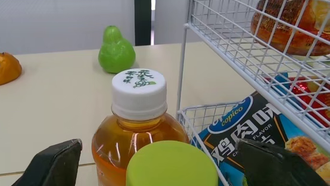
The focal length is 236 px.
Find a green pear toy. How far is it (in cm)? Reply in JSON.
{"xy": [116, 52], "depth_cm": 44.5}
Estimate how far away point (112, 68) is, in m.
0.460
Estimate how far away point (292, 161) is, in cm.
7.1
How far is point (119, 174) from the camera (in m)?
0.129
